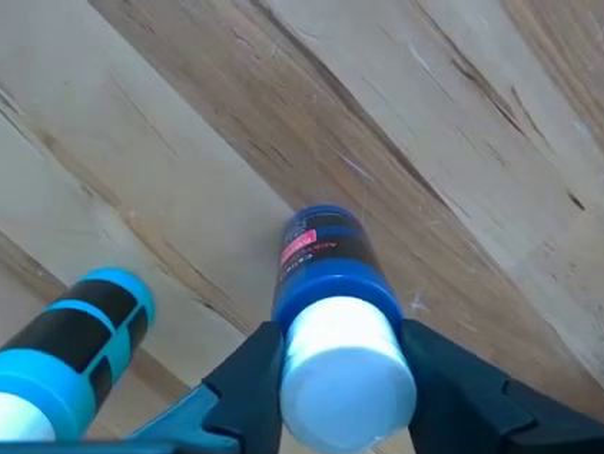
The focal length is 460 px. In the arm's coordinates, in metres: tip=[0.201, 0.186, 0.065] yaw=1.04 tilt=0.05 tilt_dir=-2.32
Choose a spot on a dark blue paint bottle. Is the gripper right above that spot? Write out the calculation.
Dark blue paint bottle: at (322, 265)
Spot straight below the gripper: (346, 337)
Offset right in the picture ≈ -0.006 m
Offset up in the picture ≈ 0.015 m
Picture right, in the arm's axes = (cos(yaw), sin(yaw)) = (cos(1.04), sin(1.04)) = (0.506, 0.862)
Picture up, in the arm's axes = (-sin(yaw), cos(yaw)) = (-0.862, 0.506)
Move = offset right × picture right + offset up × picture up = -0.006 × (0.506, 0.862) + 0.015 × (-0.862, 0.506) = (-0.016, 0.002) m
Target = tip + move = (0.201, 0.186) + (-0.016, 0.002) = (0.185, 0.188) m
Length of the move = √((-0.016)² + 0.002²) = 0.016 m
Lined up (within 0.02 m)? 0.016 < 0.02, so yes
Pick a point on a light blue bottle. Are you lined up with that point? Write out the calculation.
Light blue bottle: at (70, 351)
Spot straight below the gripper: (346, 337)
Offset right in the picture ≈ -0.076 m
Offset up in the picture ≈ -0.015 m
Picture right, in the arm's axes = (cos(yaw), sin(yaw)) = (cos(1.04), sin(1.04)) = (0.506, 0.862)
Picture up, in the arm's axes = (-sin(yaw), cos(yaw)) = (-0.862, 0.506)
Move = offset right × picture right + offset up × picture up = -0.076 × (0.506, 0.862) + (-0.015) × (-0.862, 0.506) = (-0.026, -0.073) m
Target = tip + move = (0.201, 0.186) + (-0.026, -0.073) = (0.175, 0.113) m
Length of the move = √((-0.026)² + (-0.073)²) = 0.077 m
Lined up (within 0.02 m)? 0.077 ≥ 0.02, so no
